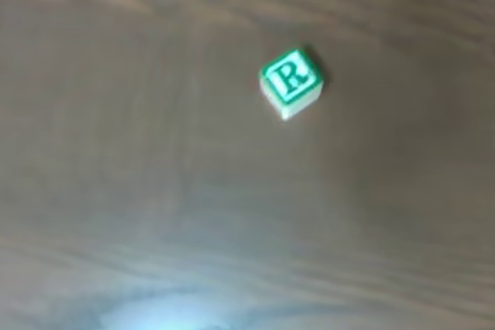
| camera range to the green-lettered cube @ (289,76) | 11.1 inches. |
| grip width for the green-lettered cube @ (289,76) | 1.4 inches. |
